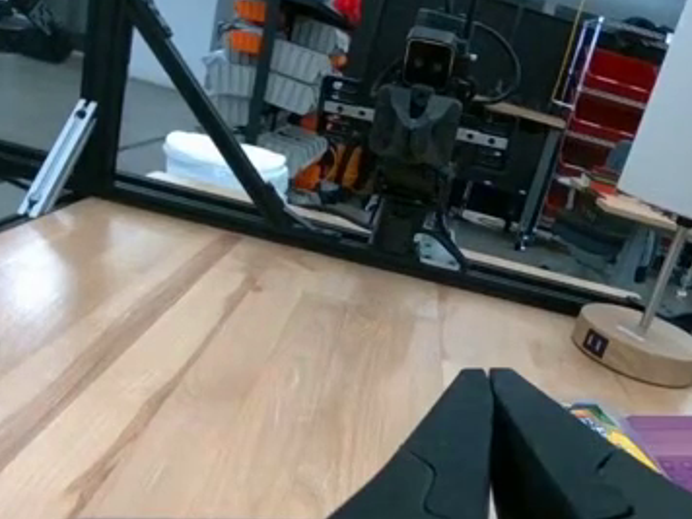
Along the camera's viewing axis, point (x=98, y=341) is 47 centimetres out.
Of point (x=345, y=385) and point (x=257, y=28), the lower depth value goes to point (x=345, y=385).
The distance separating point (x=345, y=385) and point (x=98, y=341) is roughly 18 centimetres.
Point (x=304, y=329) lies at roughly 55 centimetres from the camera.
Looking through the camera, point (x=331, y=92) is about 60 centimetres away.
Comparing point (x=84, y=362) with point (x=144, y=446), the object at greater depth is point (x=84, y=362).
